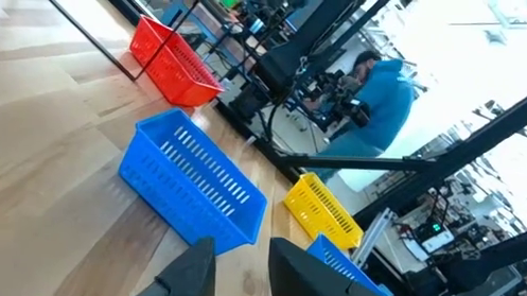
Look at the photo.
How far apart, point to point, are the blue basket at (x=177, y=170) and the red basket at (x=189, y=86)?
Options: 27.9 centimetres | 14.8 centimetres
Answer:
27.9 centimetres
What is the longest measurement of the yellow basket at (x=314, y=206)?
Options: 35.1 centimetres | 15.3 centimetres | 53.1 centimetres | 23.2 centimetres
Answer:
15.3 centimetres
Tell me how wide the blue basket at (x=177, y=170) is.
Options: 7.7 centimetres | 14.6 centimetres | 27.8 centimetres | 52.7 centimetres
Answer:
14.6 centimetres
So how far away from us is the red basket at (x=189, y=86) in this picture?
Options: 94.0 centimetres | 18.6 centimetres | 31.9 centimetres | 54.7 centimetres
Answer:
54.7 centimetres
